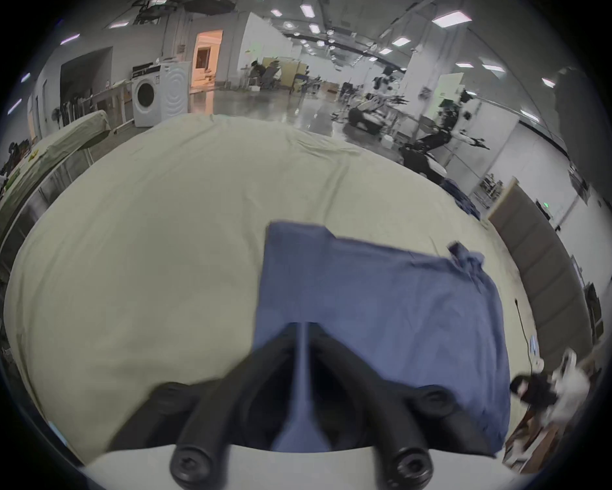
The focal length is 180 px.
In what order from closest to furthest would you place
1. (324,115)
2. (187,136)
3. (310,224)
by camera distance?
(310,224), (187,136), (324,115)

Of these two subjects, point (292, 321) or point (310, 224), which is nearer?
point (292, 321)

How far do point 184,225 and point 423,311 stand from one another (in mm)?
404

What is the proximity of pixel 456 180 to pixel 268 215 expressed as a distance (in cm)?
337.7

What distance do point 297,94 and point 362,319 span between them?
21.798ft

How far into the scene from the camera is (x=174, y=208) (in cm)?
26.3

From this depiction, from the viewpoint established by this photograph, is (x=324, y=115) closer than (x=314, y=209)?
No

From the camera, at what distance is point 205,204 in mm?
285

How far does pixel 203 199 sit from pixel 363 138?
3256mm

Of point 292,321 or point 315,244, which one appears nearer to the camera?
point 292,321

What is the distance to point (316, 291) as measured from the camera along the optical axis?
238mm

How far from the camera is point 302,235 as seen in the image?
29.4 centimetres

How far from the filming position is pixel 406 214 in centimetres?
45.1

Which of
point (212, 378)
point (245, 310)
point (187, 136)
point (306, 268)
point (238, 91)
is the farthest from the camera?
point (238, 91)

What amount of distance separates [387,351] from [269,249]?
212 millimetres

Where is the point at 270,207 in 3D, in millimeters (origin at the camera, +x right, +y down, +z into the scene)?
(-63, -68, 321)

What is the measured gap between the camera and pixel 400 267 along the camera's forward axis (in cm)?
30.5

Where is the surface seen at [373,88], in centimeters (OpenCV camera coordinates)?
(134.0, -308.3, 261.7)

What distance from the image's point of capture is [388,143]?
2713 mm

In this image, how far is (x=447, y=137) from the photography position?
167.2cm

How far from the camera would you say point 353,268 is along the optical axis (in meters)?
0.277

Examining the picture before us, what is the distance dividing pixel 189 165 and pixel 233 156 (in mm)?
113

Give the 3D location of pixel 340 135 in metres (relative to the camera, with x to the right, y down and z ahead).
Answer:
(0.533, -1.672, 2.477)
